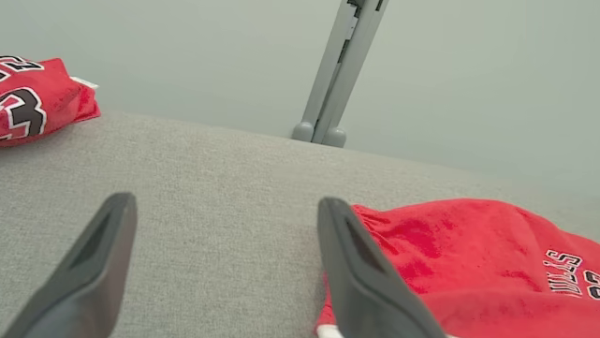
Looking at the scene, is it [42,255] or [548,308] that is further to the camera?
[548,308]

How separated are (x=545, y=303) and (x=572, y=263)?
0.12m

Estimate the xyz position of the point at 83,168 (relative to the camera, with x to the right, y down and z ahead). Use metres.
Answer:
(-0.171, -0.002, 0.341)

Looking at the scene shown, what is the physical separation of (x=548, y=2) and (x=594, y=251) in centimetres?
62.5

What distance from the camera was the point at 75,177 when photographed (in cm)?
32.7

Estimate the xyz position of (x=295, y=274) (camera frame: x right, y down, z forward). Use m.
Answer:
(-0.003, 0.071, 0.312)

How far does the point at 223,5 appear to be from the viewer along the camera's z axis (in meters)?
0.78

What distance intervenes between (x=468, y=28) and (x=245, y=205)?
0.70 meters

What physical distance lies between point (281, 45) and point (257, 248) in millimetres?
591

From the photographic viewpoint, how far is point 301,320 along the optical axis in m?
0.28

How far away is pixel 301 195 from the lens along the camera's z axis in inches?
15.95

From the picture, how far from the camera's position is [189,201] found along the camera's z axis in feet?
1.13

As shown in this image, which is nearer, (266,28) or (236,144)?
(236,144)

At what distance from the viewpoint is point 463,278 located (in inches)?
13.82

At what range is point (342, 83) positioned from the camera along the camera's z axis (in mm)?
910

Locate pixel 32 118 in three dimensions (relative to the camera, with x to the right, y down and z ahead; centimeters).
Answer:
(-19.9, -3.9, 31.5)

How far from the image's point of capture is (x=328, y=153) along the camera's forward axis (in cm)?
51.3

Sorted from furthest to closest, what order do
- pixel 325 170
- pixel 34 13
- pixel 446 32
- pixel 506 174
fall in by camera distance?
pixel 506 174 → pixel 446 32 → pixel 34 13 → pixel 325 170

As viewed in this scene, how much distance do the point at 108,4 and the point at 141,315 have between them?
2.147 ft

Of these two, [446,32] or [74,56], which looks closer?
[74,56]

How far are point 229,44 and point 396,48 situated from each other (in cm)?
30.7

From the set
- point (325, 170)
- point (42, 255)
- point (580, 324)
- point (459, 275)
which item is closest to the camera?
point (42, 255)

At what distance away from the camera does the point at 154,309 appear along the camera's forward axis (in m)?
0.25
